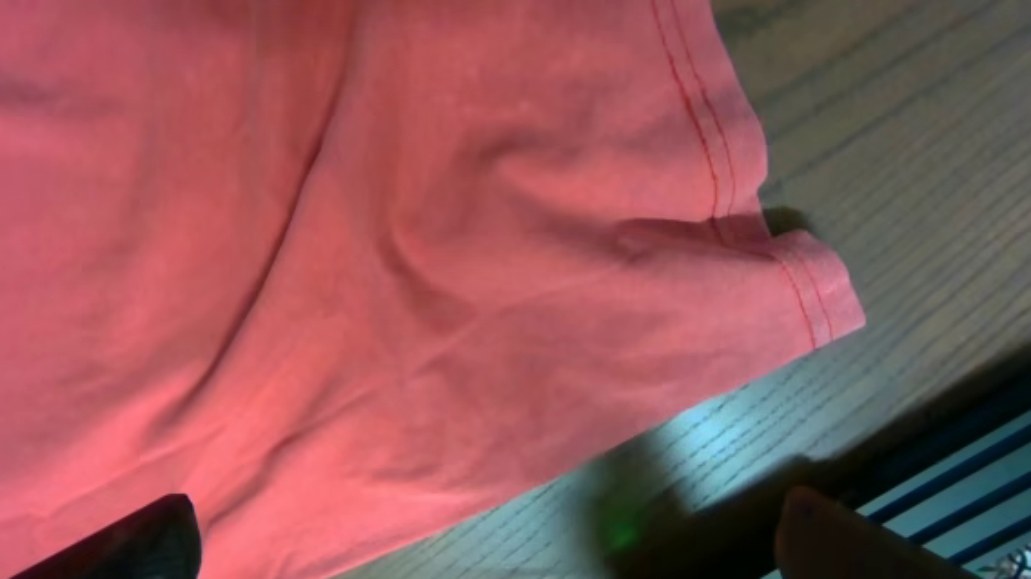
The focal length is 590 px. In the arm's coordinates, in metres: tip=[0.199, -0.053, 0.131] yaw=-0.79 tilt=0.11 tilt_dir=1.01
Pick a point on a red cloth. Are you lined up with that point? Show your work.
Red cloth: at (329, 273)
Where the gripper would land: (494, 297)
Gap right in the image ≈ -0.064 m
Gap up in the image ≈ 0.009 m
Image right, in the arm's axes = (cos(yaw), sin(yaw)) = (cos(-0.79), sin(-0.79)) = (0.704, -0.710)
Image up, in the arm's axes = (-sin(yaw), cos(yaw)) = (0.710, 0.704)
Move = gap right · image right + gap up · image up = -0.064 · (0.704, -0.710) + 0.009 · (0.710, 0.704) = (-0.039, 0.052) m
Target = tip + move = (0.199, -0.053) + (-0.039, 0.052) = (0.160, -0.001) m
Length of the move = √((-0.039)² + 0.052²) = 0.065 m
Lined up (within 0.02 m)? 0.065 ≥ 0.02, so no
